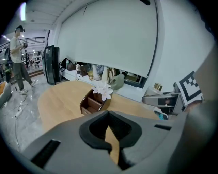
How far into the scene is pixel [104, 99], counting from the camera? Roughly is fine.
22 cm

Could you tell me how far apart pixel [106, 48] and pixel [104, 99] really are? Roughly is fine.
92 cm

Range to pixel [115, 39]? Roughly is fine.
68 cm

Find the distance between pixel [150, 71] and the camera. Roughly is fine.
67 cm

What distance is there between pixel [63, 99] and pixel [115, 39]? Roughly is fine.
105 cm

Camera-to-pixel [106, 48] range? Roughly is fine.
79 cm

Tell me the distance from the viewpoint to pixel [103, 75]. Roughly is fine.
78 cm

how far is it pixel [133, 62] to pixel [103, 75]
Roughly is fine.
52 cm

